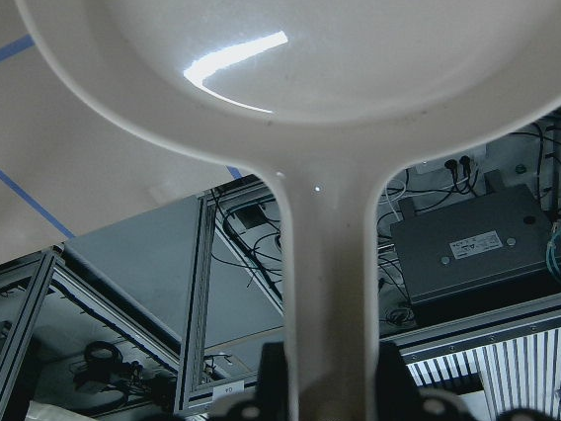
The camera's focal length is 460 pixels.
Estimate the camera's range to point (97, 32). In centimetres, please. 17.4
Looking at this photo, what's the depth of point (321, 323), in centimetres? 14.0
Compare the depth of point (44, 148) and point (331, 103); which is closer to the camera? point (331, 103)
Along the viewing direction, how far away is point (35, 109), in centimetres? 46.4
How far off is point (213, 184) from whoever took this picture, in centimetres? 54.3
